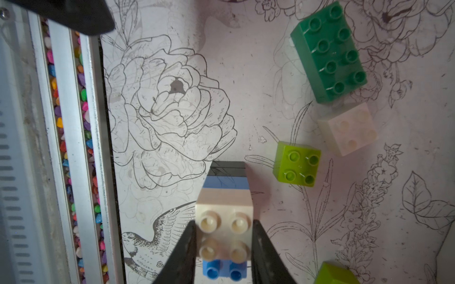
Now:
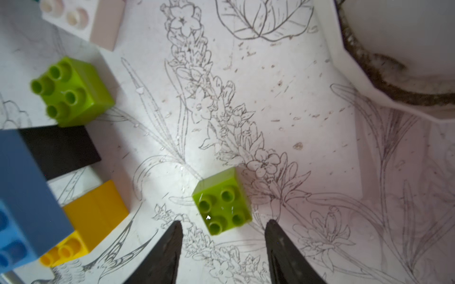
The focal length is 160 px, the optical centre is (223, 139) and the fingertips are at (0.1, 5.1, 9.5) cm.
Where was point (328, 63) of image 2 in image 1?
[434, 253]
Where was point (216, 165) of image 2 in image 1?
[332, 257]
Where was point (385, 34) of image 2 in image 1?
out of view
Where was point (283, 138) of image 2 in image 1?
[380, 270]
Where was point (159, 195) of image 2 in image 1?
[281, 247]
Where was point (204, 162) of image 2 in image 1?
[326, 250]
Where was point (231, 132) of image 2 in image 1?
[356, 246]
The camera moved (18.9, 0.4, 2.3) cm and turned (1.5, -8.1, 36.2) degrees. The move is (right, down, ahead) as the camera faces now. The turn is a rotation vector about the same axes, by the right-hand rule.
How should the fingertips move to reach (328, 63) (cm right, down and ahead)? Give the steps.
Same point in image 1: (434, 253)
Lens distortion: small
Corrected for the turn = (434, 253) rotated by (-1.5, 8.1, -36.2) degrees = (554, 93)
Parallax in x = 554 - 328 = 226 px
Pixels from centre = 554 - 223 = 331 px
Depth = (focal length * move right - pixels from centre * move ahead) / parallax = (160 * 18.9 - 331 * 2.3) / 226 = (3024 - 761.3) / 226 = 2262.7 / 226 = 10.0 cm
Right of the camera: about 6.6 cm
Down from the camera: about -4.4 cm
From the fingertips = (right, down, depth) - fingertips = (6.6, -4.4, 10.0) - (0.1, 5.1, 9.5) = (6.5, -9.5, 0.5) cm
Between the fingers? no
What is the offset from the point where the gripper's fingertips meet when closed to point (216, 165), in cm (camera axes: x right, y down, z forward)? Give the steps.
Same point in image 1: (332, 257)
Lens distortion: small
Corrected for the turn = (332, 257) rotated by (-1.5, 8.1, -36.2) degrees = (432, 172)
Parallax in x = 432 - 216 = 216 px
Pixels from centre = 432 - 223 = 209 px
Depth = (focal length * move right - pixels from centre * move ahead) / parallax = (160 * 18.9 - 209 * 2.3) / 216 = (3024 - 480.7) / 216 = 2543.3 / 216 = 11.8 cm
Right of the camera = (x - centre x) * depth / focal length = (216 - 223) * 11.8 / 160 = -0.5 cm
Down from the camera = (y - centre y) * depth / focal length = (165 - 139) * 11.8 / 160 = 1.9 cm
From the fingertips = (right, down, depth) - fingertips = (-0.5, 1.9, 11.8) - (0.1, 5.1, 9.5) = (-0.6, -3.2, 2.3) cm
Between the fingers? no
